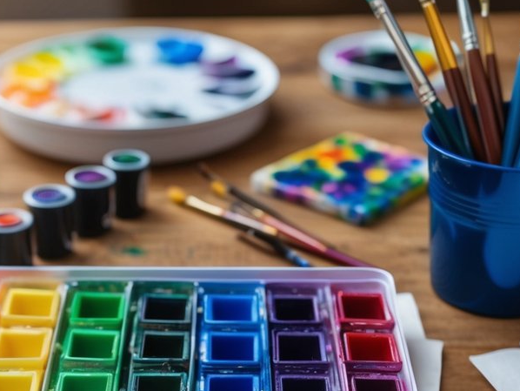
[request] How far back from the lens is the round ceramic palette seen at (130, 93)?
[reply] 964 mm
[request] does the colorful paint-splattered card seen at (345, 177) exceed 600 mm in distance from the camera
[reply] yes
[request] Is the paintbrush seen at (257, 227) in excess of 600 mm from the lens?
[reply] yes
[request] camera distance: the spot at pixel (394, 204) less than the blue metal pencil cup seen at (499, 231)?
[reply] no
